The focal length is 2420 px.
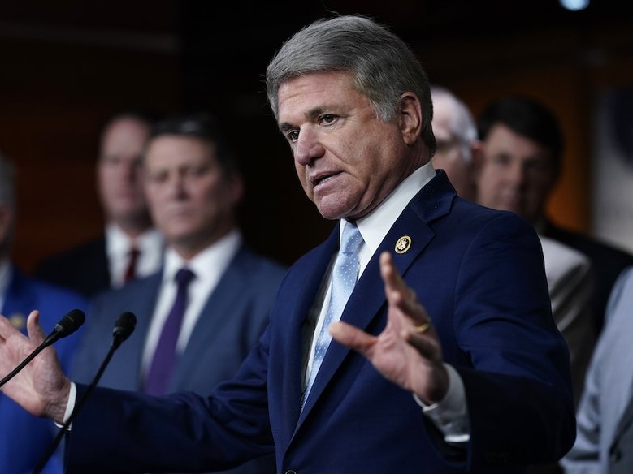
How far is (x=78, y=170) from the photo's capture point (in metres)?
12.8

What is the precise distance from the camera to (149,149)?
8386 mm

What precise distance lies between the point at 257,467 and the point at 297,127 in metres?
2.14

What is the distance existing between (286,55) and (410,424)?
0.90m

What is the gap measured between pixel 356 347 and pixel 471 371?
0.19 meters

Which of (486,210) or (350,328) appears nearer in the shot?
(350,328)

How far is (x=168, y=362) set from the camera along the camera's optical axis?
7200mm

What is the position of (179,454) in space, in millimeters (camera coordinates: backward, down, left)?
(-4787, 431, 271)

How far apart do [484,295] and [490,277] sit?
0.14ft

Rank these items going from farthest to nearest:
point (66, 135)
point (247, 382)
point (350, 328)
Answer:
point (66, 135) → point (247, 382) → point (350, 328)

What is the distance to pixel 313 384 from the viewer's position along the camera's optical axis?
4.27 meters

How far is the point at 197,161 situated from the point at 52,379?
3.60 metres

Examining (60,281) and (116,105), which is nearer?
(60,281)

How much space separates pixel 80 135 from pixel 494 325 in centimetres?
914

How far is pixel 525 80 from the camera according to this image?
12.3 m

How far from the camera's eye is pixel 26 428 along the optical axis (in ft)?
24.7

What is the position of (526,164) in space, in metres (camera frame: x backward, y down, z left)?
(-8.28, -0.25, -0.72)

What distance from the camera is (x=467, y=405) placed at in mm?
3512

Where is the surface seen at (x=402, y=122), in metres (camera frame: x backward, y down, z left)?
(-4.55, -0.21, -0.16)

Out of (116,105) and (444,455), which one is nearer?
(444,455)

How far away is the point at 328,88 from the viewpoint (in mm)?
4457

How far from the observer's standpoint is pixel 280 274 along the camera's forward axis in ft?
24.1

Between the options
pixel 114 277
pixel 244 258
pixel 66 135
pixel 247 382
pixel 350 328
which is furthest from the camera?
pixel 66 135
